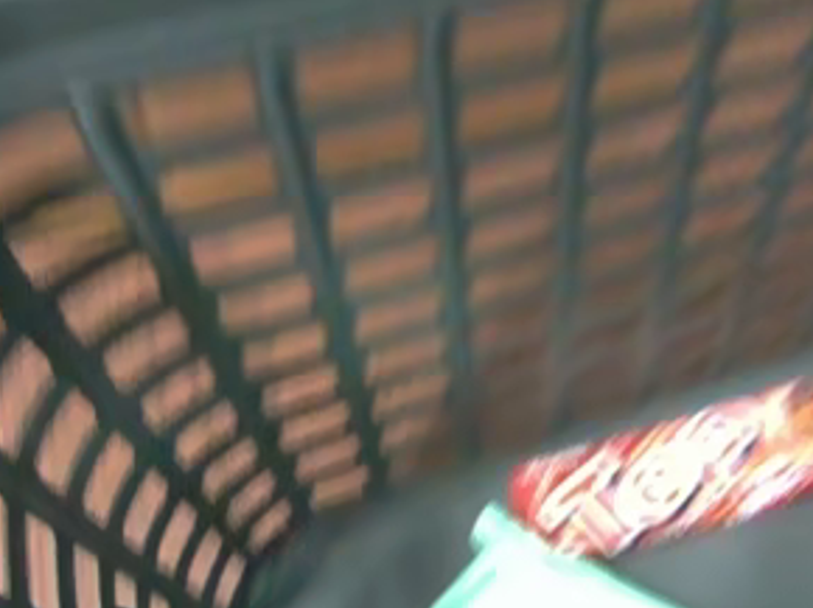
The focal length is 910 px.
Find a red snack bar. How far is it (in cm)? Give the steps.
Pixel: (685, 477)
Edges: (704, 410), (739, 519)
Size in pixels = √((739 − 704)² + (519 − 410)²) = 114 px
Actual size ≈ 4.7 cm
Distance = focal length × actual size / size in pixels = 910 × 4.7 / 114 = 37.5 cm
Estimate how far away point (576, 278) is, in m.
0.289
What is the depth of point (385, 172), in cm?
22.7
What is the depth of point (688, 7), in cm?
21.6
